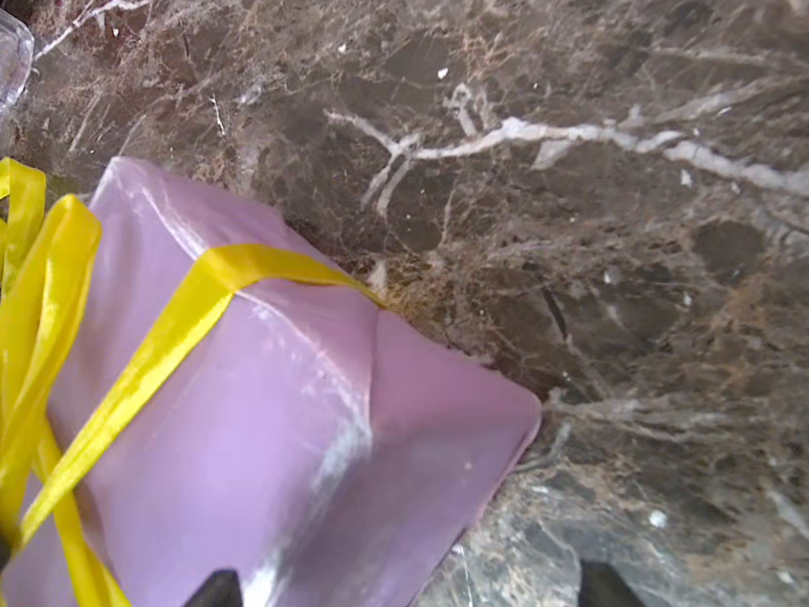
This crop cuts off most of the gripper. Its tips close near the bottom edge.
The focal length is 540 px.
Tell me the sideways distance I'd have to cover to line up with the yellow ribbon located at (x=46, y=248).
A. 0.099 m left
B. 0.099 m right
A
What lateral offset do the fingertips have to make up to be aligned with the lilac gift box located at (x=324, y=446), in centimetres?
1.7 cm left
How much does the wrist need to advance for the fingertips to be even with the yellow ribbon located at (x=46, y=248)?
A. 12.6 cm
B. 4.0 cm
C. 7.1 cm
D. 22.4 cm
C
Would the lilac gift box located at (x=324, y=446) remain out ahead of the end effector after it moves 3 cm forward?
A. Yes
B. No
B
